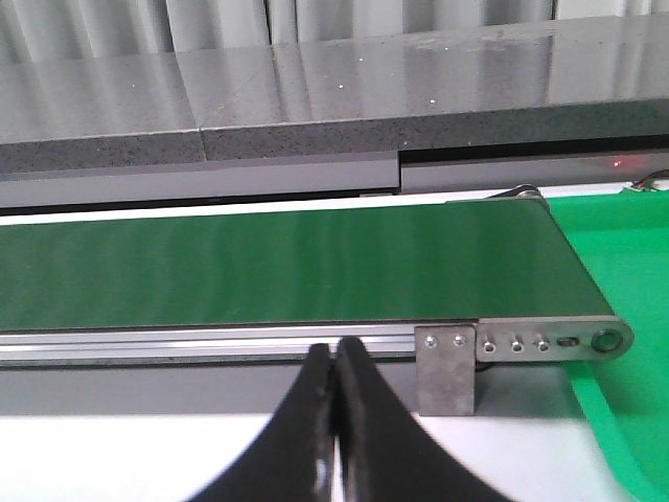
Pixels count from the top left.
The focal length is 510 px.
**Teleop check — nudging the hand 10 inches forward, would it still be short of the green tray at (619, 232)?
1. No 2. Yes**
2.

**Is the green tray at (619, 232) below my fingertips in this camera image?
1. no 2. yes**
1.

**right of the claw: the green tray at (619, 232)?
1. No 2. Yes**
2.

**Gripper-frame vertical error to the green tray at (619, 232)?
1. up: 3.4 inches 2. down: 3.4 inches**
2.

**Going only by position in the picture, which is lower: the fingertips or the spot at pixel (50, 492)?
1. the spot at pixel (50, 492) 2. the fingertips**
1.

